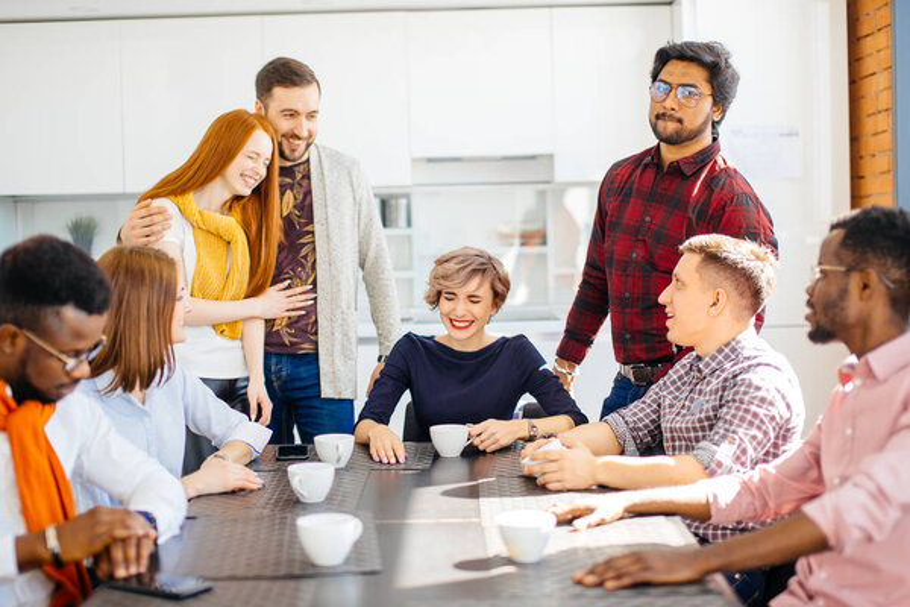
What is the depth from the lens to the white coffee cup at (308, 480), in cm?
149.3
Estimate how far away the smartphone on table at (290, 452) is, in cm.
189.0
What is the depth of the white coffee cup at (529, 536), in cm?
119.2
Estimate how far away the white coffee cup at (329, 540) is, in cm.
118.6
